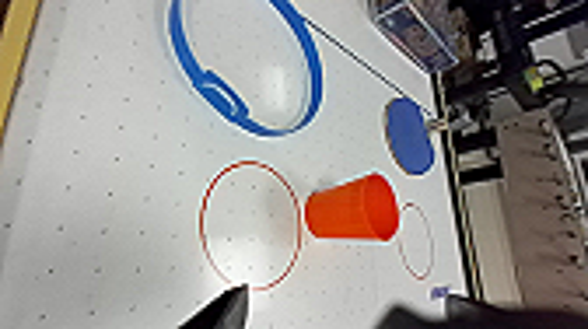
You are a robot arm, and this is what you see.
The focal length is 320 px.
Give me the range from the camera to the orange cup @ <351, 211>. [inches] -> roughly 12.2 inches
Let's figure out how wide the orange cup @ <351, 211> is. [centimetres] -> roughly 5.2 centimetres
